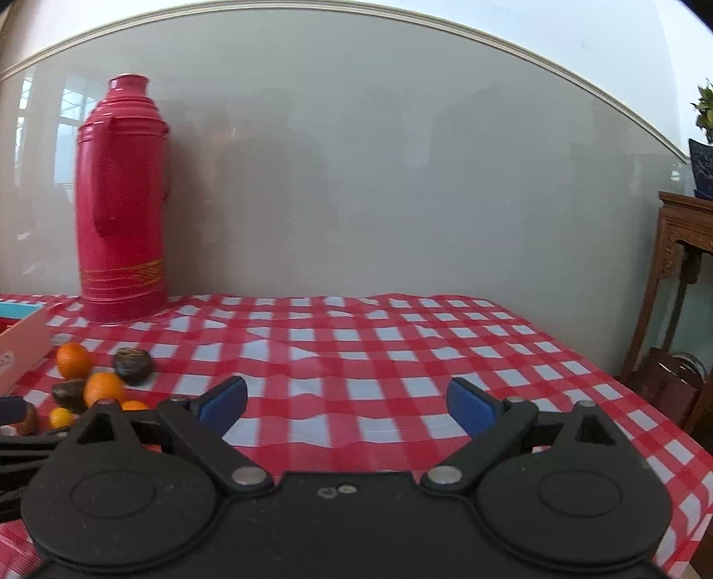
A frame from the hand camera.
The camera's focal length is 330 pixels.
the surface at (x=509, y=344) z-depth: 41.8 cm
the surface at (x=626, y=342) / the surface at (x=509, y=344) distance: 76.4 cm
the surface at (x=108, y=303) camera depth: 38.0 cm
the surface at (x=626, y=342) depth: 77.8 cm
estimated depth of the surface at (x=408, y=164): 54.5 cm
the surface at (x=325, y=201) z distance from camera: 54.5 cm
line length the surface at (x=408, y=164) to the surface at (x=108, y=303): 53.5 cm
